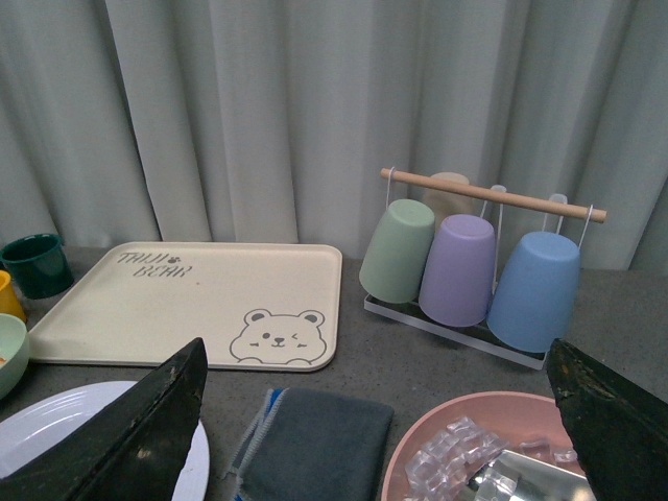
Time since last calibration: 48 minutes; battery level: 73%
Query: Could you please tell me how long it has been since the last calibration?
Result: It has been 48 minutes since the last calibration.
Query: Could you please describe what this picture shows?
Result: A tabletop in front of a grey curtain holds a cream tray with a bear drawing, cups hanging on a rack, a white plate, a folded dark cloth and a pink bowl with clear and metallic items in it.
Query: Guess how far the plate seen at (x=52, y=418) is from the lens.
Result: 16.0 inches
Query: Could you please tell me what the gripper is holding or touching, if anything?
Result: The gripper does not appear to be holding anything.
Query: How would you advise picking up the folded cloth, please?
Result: Pinch it gently and lift slowly.
